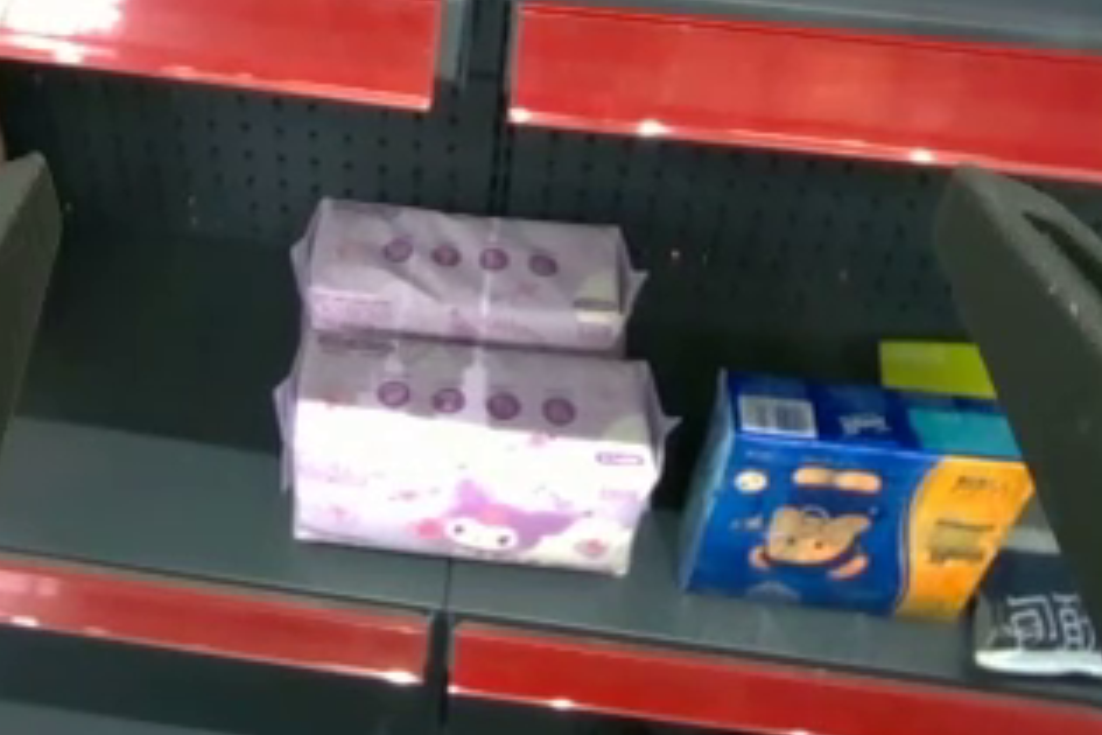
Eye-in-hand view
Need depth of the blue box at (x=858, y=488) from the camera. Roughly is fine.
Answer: I'd estimate 59 cm.
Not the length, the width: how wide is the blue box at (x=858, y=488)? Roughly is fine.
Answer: I'd put it at 17 cm.
